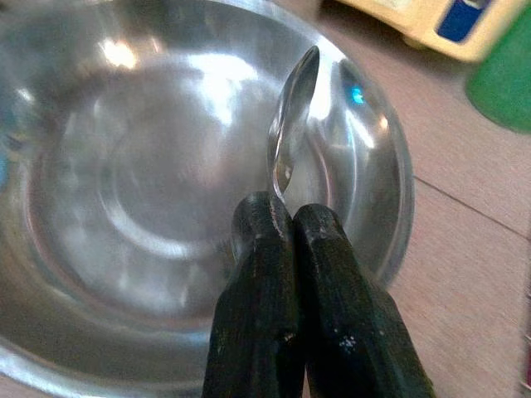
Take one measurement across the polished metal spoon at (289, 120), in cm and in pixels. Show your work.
Actual size ≈ 1.3 cm
Edge pixels: (274, 117), (305, 125)
Apparent size = √((305 - 274)² + (125 - 117)²) = 32 px
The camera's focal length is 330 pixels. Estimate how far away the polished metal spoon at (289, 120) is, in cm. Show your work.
Depth = focal length × actual size / apparent size = 330 × 1.3 / 32 = 13.4 cm
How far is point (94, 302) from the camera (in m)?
0.117
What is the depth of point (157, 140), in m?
0.156
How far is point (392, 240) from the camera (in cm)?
12.7
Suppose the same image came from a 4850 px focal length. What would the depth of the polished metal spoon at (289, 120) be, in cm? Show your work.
Depth = focal length × actual size / apparent size = 4850 × 1.3 / 32 = 197.0 cm
